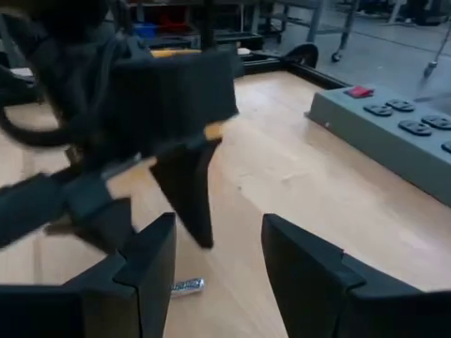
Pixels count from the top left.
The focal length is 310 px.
how far the grey power strip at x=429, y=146 from gripper fingers
A) 20.2 centimeters
B) 31.8 centimeters
B

